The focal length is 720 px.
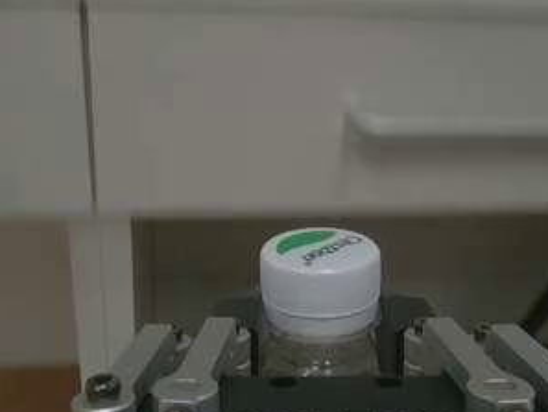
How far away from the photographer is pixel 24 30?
34.6 cm

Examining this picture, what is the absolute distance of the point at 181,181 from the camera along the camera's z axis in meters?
0.40

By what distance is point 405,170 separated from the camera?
0.41m

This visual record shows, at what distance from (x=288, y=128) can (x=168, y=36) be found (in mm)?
81

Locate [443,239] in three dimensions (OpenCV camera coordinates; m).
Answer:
(0.251, 0.048, 1.076)

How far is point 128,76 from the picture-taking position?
1.193 feet

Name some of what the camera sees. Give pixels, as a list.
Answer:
- small clear bottle (321, 292)

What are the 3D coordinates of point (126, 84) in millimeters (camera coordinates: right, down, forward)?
(-75, -62, 366)

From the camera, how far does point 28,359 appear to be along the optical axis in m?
1.07

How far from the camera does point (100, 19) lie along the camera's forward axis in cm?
34.6

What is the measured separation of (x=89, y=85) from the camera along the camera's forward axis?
365mm

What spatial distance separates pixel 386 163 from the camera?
40.5 cm
